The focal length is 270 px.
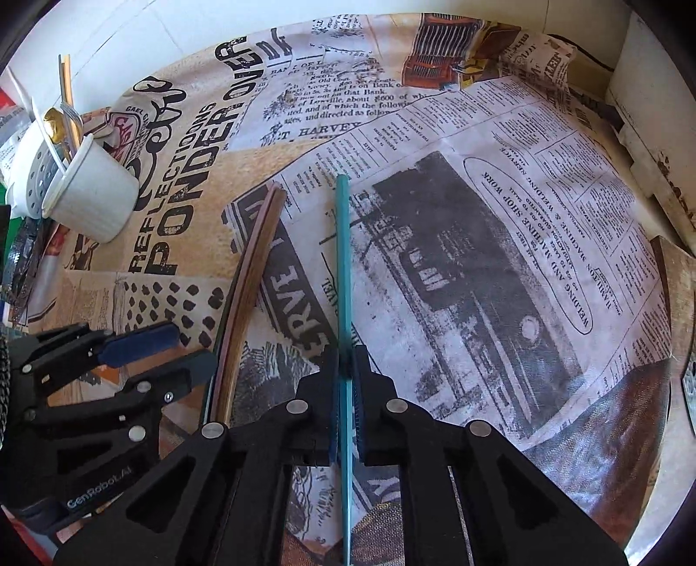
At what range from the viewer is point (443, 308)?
12.6 cm

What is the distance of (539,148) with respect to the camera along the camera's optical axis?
0.140 m

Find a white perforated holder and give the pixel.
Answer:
(31, 174)

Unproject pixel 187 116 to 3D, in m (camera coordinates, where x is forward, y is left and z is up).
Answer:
(0.238, 0.186, 0.207)

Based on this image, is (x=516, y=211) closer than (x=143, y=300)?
Yes

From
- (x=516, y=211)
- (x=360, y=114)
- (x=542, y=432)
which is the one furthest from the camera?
(x=360, y=114)

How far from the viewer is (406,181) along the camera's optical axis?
0.493 ft

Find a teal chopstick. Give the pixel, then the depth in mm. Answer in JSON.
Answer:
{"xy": [344, 240], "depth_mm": 141}

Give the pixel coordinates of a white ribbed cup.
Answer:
(94, 196)

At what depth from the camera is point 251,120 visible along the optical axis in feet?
0.663

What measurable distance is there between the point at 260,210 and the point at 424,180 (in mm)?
102

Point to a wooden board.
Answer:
(679,283)

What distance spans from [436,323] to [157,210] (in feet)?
0.778

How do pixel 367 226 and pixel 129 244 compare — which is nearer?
pixel 367 226

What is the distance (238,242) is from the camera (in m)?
0.162

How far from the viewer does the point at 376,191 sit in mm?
152

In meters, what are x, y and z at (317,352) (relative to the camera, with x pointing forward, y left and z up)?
(0.131, 0.011, -0.032)

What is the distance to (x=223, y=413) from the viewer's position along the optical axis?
0.428 feet

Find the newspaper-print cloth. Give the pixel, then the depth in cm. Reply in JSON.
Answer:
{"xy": [479, 218], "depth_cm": 13.5}

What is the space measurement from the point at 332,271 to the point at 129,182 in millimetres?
240

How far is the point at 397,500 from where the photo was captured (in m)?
0.103

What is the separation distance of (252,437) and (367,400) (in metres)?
0.038
